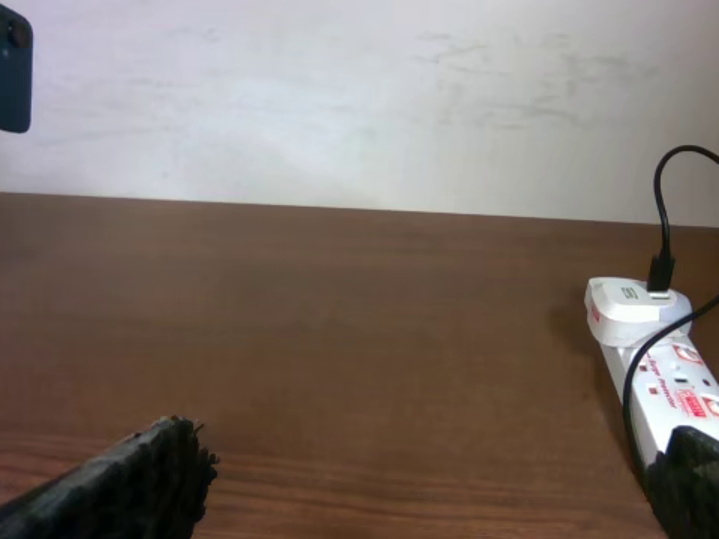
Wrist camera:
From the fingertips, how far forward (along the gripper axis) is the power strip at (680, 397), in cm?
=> about 18.0 centimeters
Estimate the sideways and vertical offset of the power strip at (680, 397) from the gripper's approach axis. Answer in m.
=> right by 0.158 meters and down by 0.135 meters
